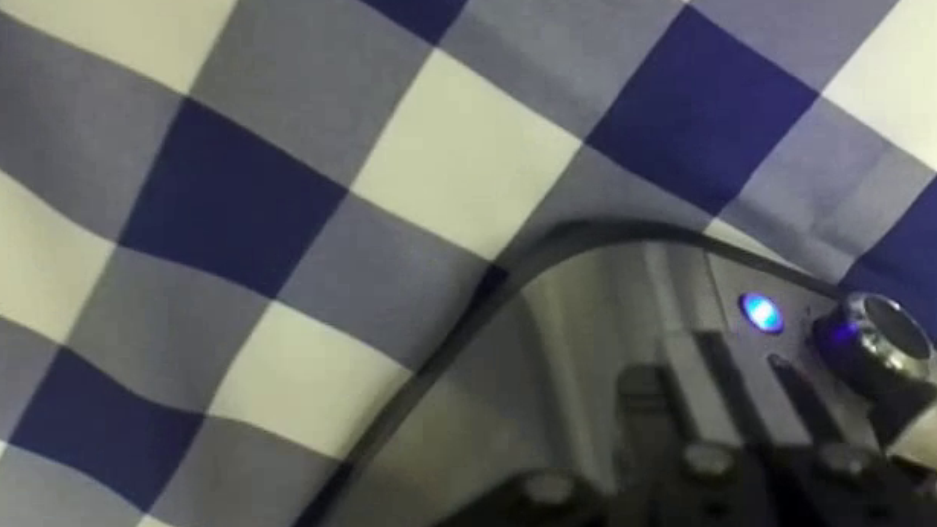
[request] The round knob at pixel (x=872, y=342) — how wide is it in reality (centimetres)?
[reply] 2.2 cm
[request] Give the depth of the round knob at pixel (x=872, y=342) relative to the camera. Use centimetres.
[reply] 25.0 cm
